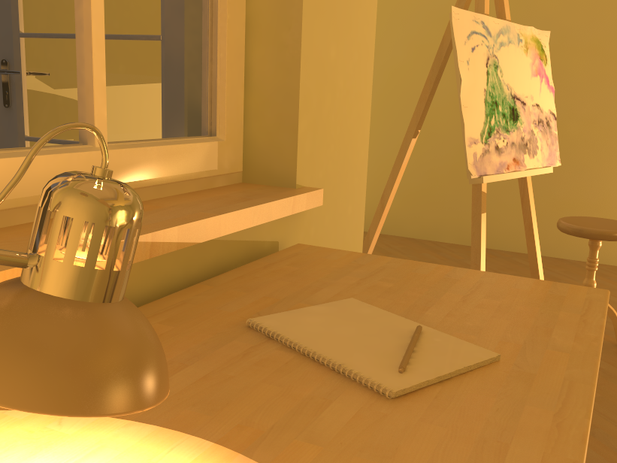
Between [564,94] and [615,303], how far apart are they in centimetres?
156

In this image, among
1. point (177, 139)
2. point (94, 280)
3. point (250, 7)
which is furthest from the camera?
point (250, 7)

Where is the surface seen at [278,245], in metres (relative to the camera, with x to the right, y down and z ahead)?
(-0.07, 0.03, 1.52)

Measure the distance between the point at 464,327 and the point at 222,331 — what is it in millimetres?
368

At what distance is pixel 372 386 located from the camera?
0.79 meters

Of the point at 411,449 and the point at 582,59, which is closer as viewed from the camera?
the point at 411,449

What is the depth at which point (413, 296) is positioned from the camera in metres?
1.17

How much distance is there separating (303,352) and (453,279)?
49cm

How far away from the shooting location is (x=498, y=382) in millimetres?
823

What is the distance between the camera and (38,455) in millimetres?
628

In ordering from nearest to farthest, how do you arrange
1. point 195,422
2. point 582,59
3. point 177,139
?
point 195,422
point 177,139
point 582,59

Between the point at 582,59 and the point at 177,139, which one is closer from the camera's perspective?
the point at 177,139

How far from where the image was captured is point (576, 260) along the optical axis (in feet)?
15.1

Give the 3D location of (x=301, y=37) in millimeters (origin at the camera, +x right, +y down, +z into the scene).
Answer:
(-15, -433, 1500)

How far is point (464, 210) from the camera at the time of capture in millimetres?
4889

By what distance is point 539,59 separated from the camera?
11.3 feet

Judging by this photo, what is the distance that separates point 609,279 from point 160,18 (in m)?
3.64

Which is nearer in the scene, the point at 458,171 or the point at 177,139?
the point at 177,139

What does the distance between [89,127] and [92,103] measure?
0.82m

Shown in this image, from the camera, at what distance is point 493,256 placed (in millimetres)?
4608

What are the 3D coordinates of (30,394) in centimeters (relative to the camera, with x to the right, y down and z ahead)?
(-14, 8, 34)

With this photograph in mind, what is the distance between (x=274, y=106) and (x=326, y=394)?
92cm

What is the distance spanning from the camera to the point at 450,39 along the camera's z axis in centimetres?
329
